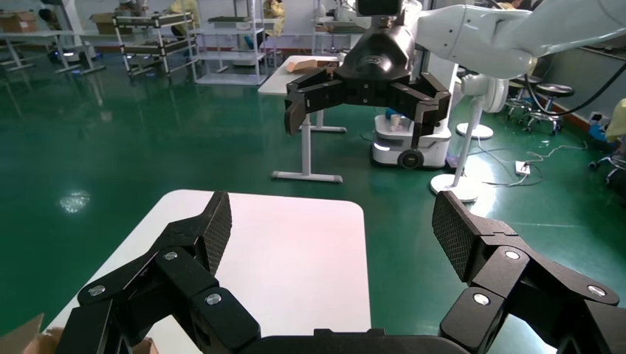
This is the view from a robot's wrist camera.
Prompt: Which is closer to the camera if you compare the spot at pixel (276, 313) and the spot at pixel (445, 231)?
Response: the spot at pixel (445, 231)

Prompt: Which one is more distant from the lens: the spot at pixel (448, 240) or the spot at pixel (265, 303)?
Response: the spot at pixel (265, 303)

Prompt: Distance of the spot at pixel (167, 208) from the lens?
Response: roughly 84.6 cm

Prompt: Estimate the distance from the camera to the spot at pixel (387, 179).
Response: roughly 247.2 cm

Prompt: Could you estimate how far the spot at pixel (52, 313) is from the camera?
Response: roughly 153.0 cm

Prompt: For the log: distance between the spot at pixel (52, 313) and the spot at pixel (445, 231)?
Response: roughly 200.9 cm

